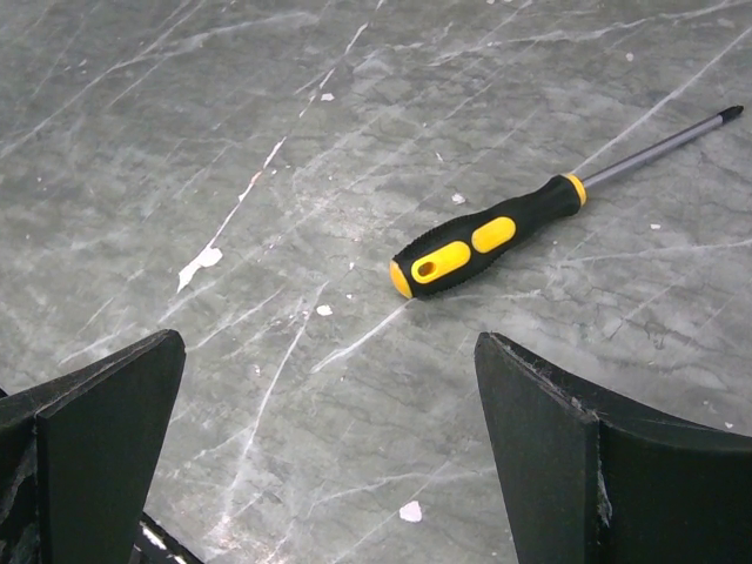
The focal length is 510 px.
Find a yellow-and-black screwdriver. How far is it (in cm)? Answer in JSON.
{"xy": [462, 246], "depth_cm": 23.8}
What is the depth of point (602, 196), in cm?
26.2
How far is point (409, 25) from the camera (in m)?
0.331
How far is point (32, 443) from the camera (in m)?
0.080
